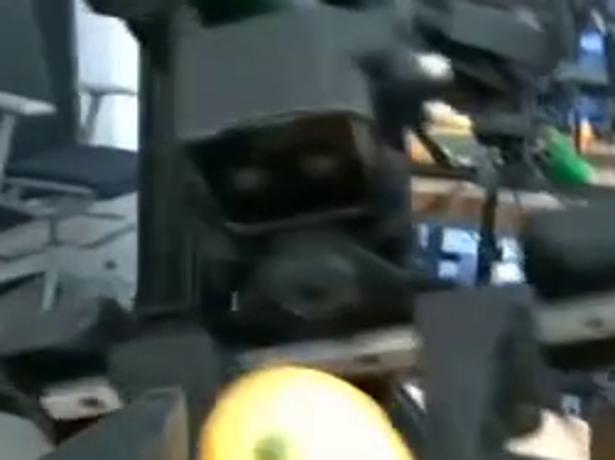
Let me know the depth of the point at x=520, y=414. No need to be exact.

Looks like 0.20 metres.

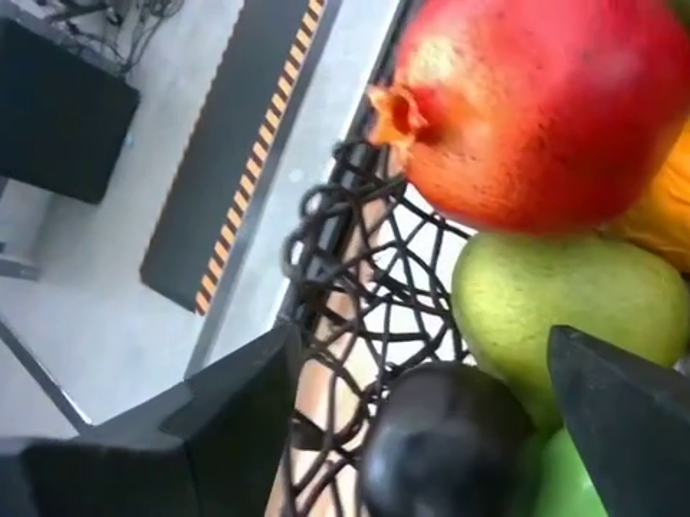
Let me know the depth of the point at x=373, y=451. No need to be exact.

Looks like 0.13 metres.

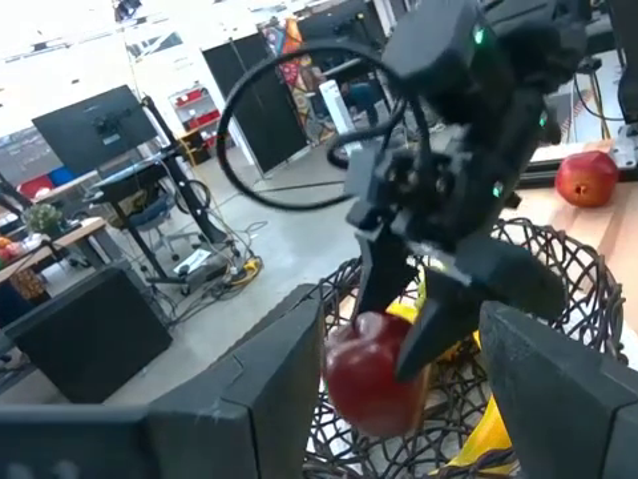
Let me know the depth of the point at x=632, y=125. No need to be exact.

Looks like 0.57 metres.

